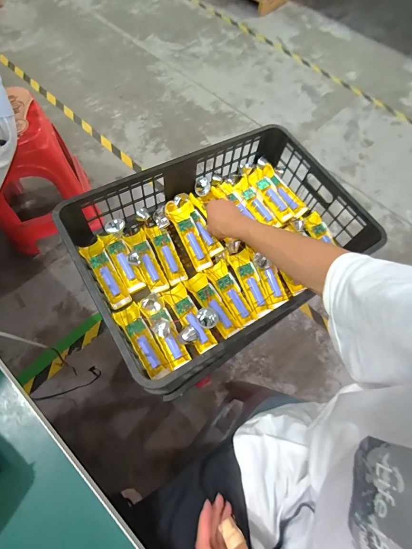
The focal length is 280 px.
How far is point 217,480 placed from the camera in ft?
1.347

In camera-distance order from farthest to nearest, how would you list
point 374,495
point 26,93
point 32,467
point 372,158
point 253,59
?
point 253,59 → point 372,158 → point 26,93 → point 32,467 → point 374,495

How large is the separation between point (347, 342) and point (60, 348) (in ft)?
3.434

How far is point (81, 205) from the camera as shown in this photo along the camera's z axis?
572 millimetres

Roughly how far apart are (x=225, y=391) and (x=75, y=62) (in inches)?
87.57

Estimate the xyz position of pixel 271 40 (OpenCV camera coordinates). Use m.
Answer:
(0.481, -1.719, 2.069)

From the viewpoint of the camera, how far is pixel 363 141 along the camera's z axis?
169.8 cm

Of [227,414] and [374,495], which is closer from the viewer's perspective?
[374,495]

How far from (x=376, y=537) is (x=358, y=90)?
2.406 meters

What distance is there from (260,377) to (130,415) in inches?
20.08

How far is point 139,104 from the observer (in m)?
1.763

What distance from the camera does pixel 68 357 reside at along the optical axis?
42.48 inches

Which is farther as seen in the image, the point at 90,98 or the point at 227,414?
the point at 90,98

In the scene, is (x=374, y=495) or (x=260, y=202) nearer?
(x=374, y=495)

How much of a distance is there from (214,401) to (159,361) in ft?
1.971

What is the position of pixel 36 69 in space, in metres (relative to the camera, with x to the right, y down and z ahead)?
(-1.092, -1.326, 1.818)

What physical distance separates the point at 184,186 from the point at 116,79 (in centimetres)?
162.9

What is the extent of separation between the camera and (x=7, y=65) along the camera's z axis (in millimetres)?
1807

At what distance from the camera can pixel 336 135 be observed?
1.729m

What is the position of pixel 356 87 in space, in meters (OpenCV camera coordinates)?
(1.036, -1.288, 1.937)

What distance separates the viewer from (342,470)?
325 mm

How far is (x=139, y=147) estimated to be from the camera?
1564 mm

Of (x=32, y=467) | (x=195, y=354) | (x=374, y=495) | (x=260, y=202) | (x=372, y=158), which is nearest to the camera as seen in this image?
(x=374, y=495)
